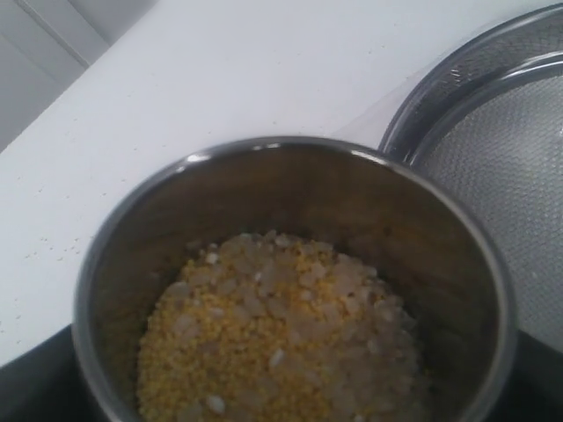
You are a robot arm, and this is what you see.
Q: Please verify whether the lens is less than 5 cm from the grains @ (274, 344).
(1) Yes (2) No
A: (2) No
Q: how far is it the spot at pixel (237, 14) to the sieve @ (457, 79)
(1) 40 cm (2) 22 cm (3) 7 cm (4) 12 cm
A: (2) 22 cm
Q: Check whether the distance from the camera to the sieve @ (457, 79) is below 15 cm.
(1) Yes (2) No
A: (2) No
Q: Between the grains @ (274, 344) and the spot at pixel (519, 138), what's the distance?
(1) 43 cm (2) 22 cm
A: (2) 22 cm
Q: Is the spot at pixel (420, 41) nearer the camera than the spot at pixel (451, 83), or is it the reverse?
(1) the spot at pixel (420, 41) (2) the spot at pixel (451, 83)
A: (2) the spot at pixel (451, 83)
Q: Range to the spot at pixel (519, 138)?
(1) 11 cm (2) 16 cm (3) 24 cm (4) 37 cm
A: (3) 24 cm
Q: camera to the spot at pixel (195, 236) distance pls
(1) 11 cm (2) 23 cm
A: (1) 11 cm
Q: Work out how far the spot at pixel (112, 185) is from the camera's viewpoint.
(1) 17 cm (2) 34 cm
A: (2) 34 cm
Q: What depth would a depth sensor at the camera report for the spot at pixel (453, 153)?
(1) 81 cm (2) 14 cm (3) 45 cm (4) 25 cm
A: (4) 25 cm
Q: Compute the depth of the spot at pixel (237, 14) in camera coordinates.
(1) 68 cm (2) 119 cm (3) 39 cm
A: (3) 39 cm
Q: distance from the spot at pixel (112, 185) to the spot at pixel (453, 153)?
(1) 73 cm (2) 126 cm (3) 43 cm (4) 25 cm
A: (4) 25 cm
